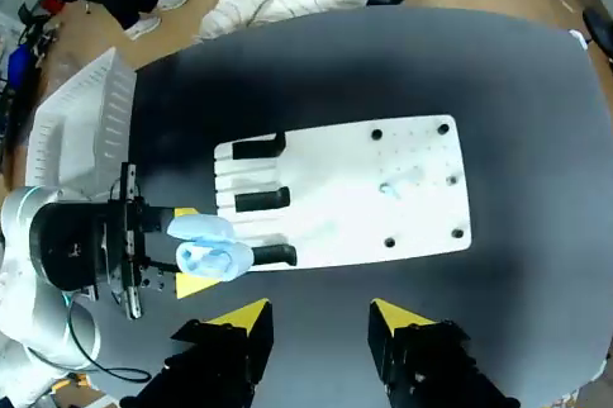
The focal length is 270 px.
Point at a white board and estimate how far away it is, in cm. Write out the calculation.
Pixel: (374, 200)
Endpoints: (333, 126), (349, 263)
Size in the image = √((349 - 333)² + (263 - 126)²) = 138 px
Actual size ≈ 15.7 cm
Depth = focal length × actual size / size in the image = 270 × 15.7 / 138 = 30.7 cm
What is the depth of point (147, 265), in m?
0.174
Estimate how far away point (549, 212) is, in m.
0.276
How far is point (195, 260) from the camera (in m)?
0.159
